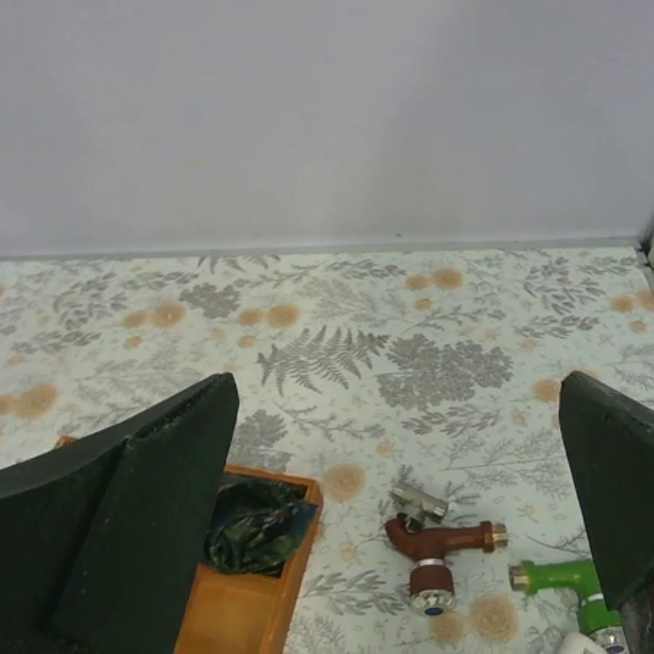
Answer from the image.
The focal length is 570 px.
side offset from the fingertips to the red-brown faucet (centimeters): right 1.9
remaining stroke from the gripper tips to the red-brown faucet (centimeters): 7.9
